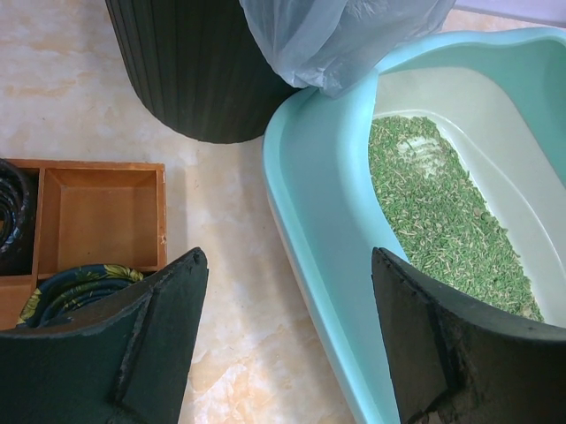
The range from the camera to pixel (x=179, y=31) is 21 centimeters.
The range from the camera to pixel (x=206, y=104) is 28 centimeters.
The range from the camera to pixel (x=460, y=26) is 54 centimeters.
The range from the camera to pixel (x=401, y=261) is 12 centimeters.
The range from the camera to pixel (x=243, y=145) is 37 centimeters.
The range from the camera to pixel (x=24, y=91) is 32 centimeters.
